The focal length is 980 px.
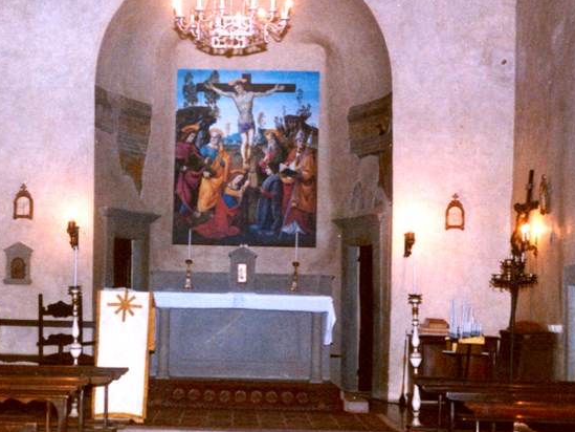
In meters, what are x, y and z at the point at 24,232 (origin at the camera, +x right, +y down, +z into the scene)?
(-3.34, 0.21, 12.35)

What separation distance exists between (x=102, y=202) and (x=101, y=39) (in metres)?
2.09

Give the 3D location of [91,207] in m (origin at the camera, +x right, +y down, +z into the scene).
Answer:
(-2.47, -0.11, 12.28)

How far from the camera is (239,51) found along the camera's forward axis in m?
14.7

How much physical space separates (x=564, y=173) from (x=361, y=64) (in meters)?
4.24

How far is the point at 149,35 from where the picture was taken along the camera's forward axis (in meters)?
13.9

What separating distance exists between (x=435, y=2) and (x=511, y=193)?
2583mm

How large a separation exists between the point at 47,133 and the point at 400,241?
4664 millimetres

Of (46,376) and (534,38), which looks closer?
(46,376)

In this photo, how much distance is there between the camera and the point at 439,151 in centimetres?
1246

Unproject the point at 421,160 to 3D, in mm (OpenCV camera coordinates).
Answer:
(1684, -691, 12444)

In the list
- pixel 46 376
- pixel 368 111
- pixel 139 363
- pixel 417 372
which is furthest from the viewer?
pixel 368 111

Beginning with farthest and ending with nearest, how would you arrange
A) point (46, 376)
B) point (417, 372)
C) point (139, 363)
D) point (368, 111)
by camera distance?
point (368, 111), point (417, 372), point (139, 363), point (46, 376)

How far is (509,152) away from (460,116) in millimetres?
765

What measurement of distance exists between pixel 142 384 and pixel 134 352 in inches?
11.8

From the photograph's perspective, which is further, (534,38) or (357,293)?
(357,293)

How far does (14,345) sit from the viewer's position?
12.3 meters

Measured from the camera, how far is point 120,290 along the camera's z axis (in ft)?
29.6

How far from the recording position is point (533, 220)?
37.7ft

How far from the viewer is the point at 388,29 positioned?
1251 cm

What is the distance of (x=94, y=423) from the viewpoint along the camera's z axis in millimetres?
8085

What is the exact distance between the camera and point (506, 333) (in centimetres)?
1108

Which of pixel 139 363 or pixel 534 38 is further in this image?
pixel 534 38
